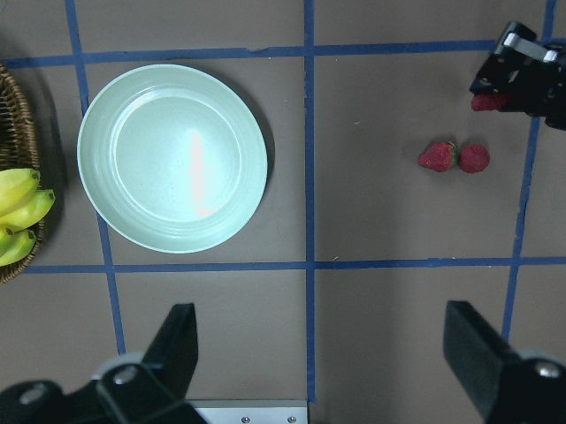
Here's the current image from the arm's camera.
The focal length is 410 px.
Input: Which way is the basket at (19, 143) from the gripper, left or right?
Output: That's left.
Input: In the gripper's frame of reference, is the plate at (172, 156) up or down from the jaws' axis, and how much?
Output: The up/down move of the end effector in its own frame that lines it up with the plate at (172, 156) is 3.6 centimeters up.
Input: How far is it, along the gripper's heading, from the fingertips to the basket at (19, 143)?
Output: The basket at (19, 143) is 29.3 centimeters ahead.
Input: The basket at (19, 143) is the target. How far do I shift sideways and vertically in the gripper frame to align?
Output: The sideways and vertical offset from the gripper's axis to the basket at (19, 143) is 30.8 centimeters to the left and 5.1 centimeters up.
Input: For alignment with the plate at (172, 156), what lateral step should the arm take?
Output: Roughly 14.6 centimeters to the left.
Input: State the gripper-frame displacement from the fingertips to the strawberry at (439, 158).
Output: Looks like 13.5 centimeters to the right, 3.6 centimeters up and 28.2 centimeters forward.
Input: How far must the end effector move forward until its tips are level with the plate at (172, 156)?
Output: It's 30.2 centimeters.
